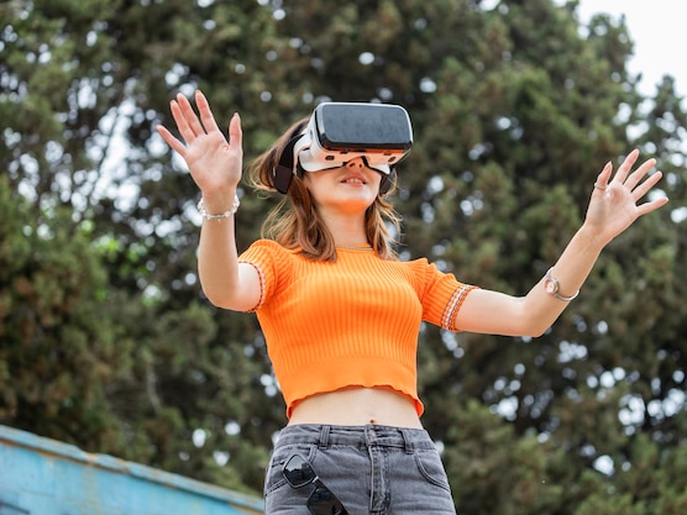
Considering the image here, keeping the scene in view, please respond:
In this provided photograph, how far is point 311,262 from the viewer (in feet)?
9.92

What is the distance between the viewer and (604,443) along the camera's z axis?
10325mm

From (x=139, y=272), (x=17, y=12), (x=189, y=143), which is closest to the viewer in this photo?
(x=189, y=143)

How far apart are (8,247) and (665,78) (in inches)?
261

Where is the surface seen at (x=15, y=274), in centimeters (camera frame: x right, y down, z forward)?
(-268, 14, 937)

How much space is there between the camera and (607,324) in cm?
1058

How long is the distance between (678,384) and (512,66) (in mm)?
3680

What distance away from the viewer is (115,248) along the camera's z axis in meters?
12.3

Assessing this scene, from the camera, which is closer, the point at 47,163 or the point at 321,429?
the point at 321,429

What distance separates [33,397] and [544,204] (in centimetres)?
499

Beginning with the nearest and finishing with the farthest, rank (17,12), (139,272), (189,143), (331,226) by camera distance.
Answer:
(189,143)
(331,226)
(17,12)
(139,272)

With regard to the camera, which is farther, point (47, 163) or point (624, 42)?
point (624, 42)

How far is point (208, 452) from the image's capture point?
10415 millimetres

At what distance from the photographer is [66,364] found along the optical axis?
9.55 m

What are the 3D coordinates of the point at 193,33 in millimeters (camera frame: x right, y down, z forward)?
(-1482, -2208, 11352)

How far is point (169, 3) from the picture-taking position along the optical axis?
1169cm

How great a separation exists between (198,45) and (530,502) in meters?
5.40

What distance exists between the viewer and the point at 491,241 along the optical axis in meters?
10.7

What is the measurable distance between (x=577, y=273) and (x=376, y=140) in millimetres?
630

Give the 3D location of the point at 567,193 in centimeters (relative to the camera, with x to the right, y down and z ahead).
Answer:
(224, -64, 1153)

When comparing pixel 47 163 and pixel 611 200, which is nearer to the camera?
pixel 611 200

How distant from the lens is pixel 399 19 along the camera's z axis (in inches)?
477

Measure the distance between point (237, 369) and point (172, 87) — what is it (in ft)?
9.93
